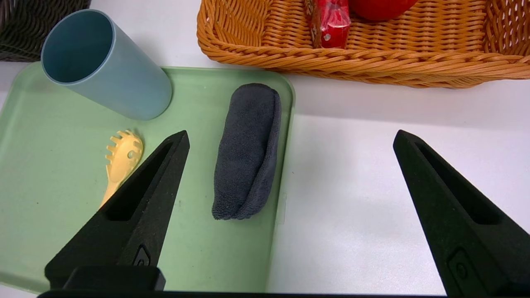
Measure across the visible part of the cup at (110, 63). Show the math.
Actual size ~ 6.6 cm
Endpoints: (93, 101), (125, 33)
Apparent size = sqrt((125 - 93)**2 + (101 - 33)**2) = 75 px
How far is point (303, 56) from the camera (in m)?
0.21
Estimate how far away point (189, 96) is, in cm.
31.9
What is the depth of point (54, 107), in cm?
35.0
